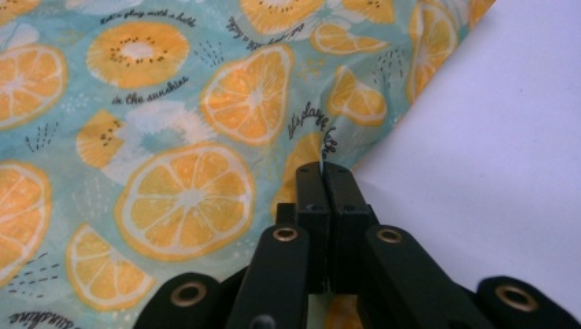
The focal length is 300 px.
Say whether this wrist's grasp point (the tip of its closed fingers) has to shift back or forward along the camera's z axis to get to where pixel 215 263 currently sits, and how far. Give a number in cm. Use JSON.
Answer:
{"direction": "back", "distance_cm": 2.2}

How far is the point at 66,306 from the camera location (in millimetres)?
85

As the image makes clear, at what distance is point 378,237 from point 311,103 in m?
0.065

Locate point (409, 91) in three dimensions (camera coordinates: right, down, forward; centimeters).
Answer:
(5.1, -3.2, 12.8)

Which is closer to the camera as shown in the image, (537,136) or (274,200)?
(274,200)

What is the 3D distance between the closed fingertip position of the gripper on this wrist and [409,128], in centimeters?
4.7

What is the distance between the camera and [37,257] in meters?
0.089

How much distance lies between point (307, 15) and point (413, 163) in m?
0.088

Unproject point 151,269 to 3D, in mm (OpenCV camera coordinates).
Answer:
(-42, 32, 90)

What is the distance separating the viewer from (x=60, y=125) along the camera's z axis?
11.3cm

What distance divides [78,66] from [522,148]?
7.99 inches

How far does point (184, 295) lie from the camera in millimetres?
60

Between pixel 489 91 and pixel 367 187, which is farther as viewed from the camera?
pixel 489 91

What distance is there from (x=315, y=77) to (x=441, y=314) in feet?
0.322

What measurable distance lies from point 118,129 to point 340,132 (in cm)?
8.4

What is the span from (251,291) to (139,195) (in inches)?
2.47

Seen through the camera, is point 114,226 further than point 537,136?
No

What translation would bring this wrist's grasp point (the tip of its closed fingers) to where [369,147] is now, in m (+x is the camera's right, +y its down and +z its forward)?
(0.023, -0.013, 0.006)

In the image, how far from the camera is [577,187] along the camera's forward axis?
12.3 centimetres

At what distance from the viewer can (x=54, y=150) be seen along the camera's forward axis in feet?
0.347

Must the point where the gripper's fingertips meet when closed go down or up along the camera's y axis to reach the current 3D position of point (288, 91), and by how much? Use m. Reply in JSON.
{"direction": "up", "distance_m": 0.036}

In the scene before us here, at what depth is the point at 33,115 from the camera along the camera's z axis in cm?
11.6

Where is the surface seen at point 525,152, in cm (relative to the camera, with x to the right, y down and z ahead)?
(10.3, -0.5, 13.0)

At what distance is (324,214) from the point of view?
2.95 inches

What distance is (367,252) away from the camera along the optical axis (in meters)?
0.066
